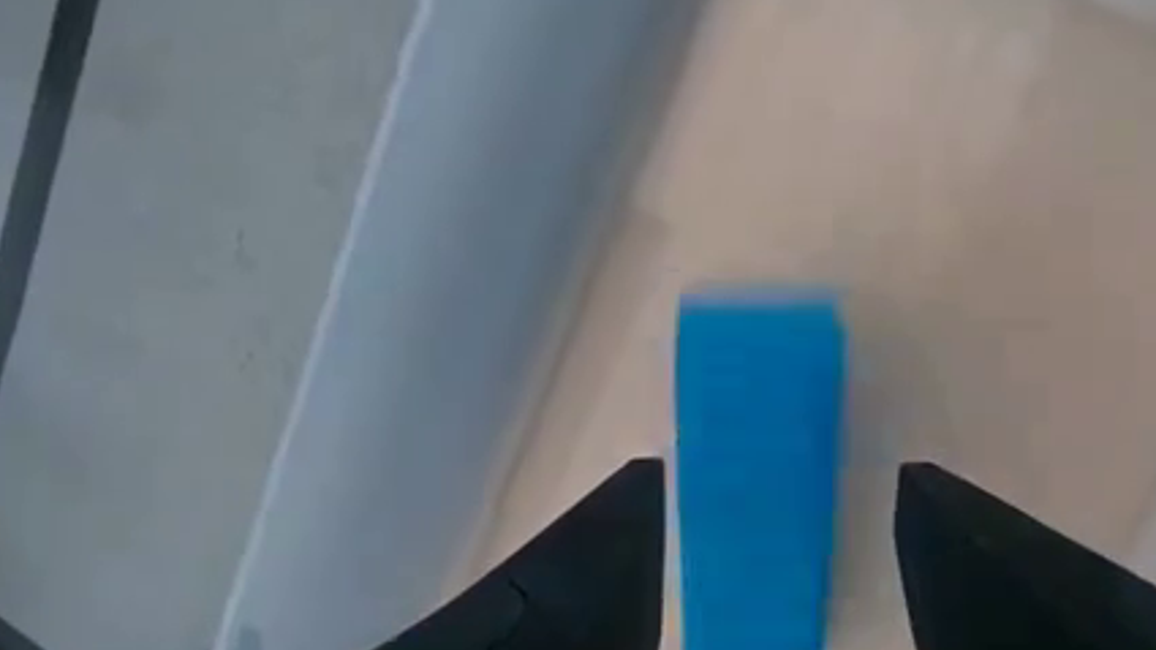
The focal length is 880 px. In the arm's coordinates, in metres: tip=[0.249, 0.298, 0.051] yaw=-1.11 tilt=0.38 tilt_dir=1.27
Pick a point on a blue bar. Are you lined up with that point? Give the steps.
Blue bar: pixel (757, 499)
Where the gripper would land: (822, 470)
Offset right in the picture ≈ -0.010 m
Offset up in the picture ≈ -0.005 m
Picture right, in the arm's axes = (cos(yaw), sin(yaw)) = (cos(-1.11), sin(-1.11)) = (0.445, -0.896)
Picture up, in the arm's axes = (-sin(yaw), cos(yaw)) = (0.896, 0.445)
Move = offset right * picture right + offset up * picture up = -0.010 * (0.445, -0.896) + (-0.005) * (0.896, 0.445) = (-0.009, 0.007) m
New position = tip + move = (0.249, 0.298) + (-0.009, 0.007) = (0.240, 0.305) m
Length of the move = sqrt((-0.009)^2 + 0.007^2) = 0.011 m
Lined up (within 0.02 m)? 0.011 < 0.02, so yes
